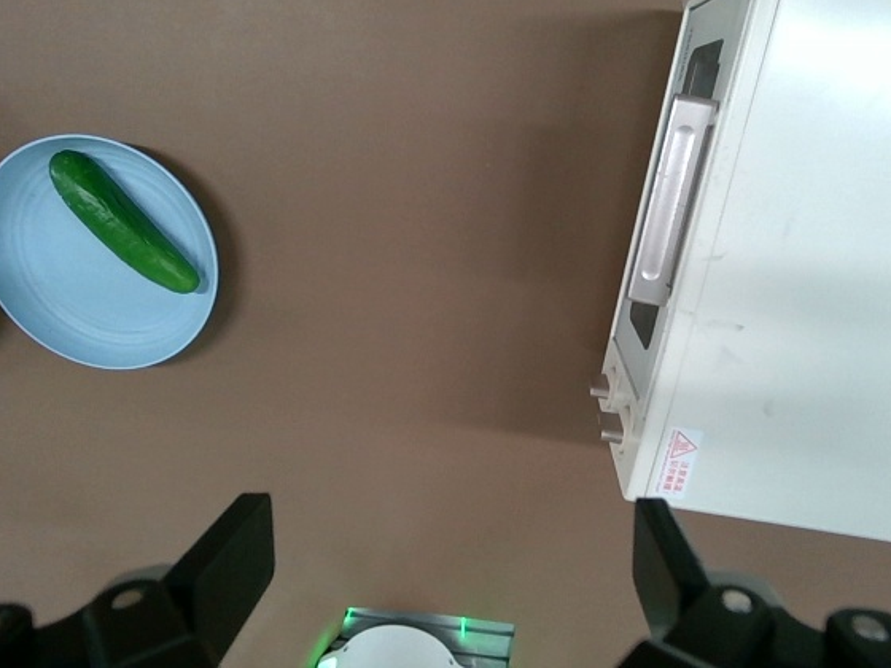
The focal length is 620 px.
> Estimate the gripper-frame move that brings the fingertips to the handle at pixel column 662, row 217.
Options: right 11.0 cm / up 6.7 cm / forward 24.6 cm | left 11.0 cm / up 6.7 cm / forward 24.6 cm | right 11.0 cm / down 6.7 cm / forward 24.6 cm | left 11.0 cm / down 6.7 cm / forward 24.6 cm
right 11.0 cm / up 6.7 cm / forward 24.6 cm
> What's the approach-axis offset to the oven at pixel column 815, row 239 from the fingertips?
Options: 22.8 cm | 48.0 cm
22.8 cm
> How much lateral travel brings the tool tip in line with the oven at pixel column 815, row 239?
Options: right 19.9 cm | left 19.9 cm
right 19.9 cm
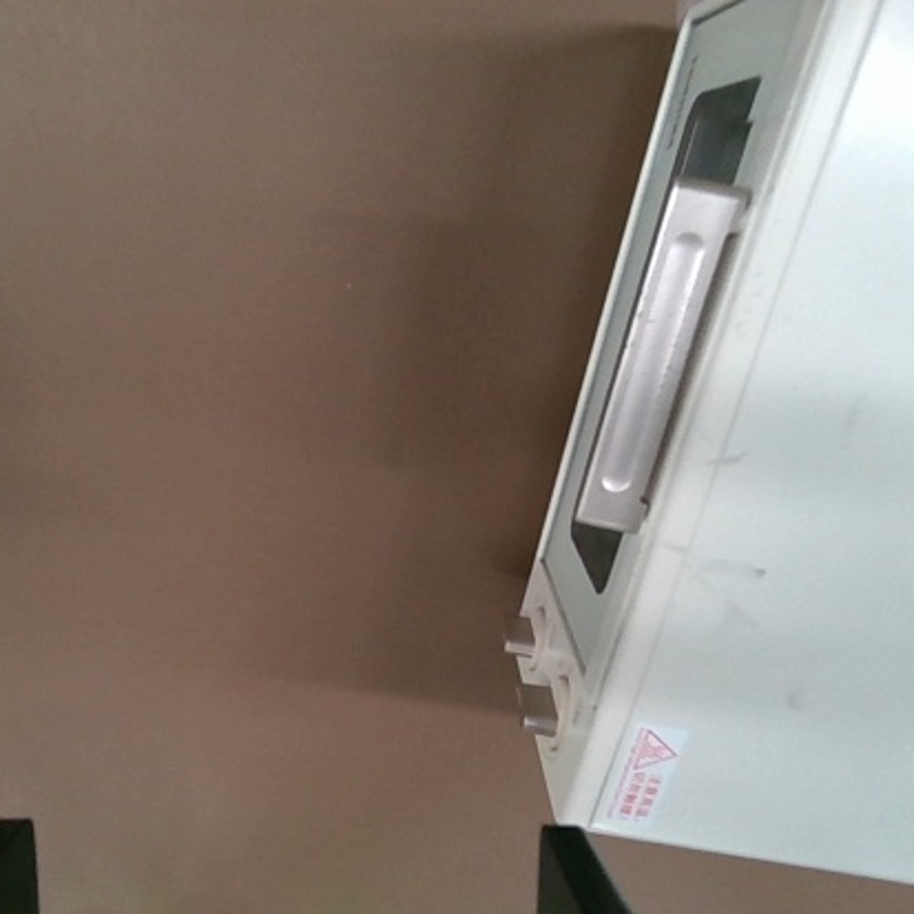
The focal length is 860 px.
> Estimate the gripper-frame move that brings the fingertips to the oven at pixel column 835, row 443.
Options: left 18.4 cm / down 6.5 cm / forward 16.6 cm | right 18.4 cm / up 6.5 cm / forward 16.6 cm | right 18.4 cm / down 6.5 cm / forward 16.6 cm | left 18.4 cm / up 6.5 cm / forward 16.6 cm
right 18.4 cm / up 6.5 cm / forward 16.6 cm
